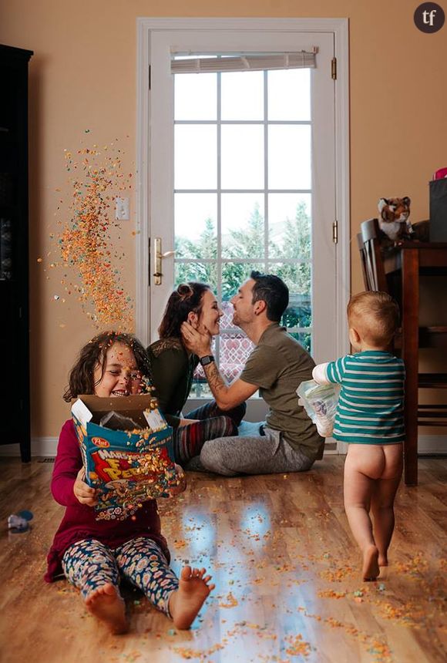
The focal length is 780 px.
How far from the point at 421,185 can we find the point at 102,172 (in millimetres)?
1656

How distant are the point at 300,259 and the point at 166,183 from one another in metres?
0.80

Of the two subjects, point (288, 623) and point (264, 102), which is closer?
point (288, 623)

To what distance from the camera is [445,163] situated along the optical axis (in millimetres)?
4012

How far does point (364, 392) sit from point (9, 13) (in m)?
3.01

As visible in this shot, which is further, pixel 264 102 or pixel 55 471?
pixel 264 102

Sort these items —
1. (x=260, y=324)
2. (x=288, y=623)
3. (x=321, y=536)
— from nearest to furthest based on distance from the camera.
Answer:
(x=288, y=623) < (x=321, y=536) < (x=260, y=324)

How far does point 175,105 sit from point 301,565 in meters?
2.70

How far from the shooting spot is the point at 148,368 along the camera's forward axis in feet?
6.95

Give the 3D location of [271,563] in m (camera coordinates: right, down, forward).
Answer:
(0.13, 0.63, 2.09)

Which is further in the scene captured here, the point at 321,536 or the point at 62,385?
the point at 62,385

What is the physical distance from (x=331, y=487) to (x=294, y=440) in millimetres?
395

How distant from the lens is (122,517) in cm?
187

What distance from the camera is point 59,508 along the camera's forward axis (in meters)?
2.73

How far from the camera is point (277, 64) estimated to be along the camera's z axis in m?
4.00

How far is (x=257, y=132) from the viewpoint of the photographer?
404 centimetres

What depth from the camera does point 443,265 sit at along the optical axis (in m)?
3.19

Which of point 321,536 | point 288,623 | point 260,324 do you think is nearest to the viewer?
point 288,623

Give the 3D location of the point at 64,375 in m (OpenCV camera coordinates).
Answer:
(-0.82, 0.22, 3.97)

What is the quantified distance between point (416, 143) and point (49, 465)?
2458 millimetres

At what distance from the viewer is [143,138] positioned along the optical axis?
400 centimetres

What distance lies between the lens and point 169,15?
3.97 meters

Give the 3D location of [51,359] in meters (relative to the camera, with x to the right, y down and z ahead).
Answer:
(-0.88, 0.14, 3.98)
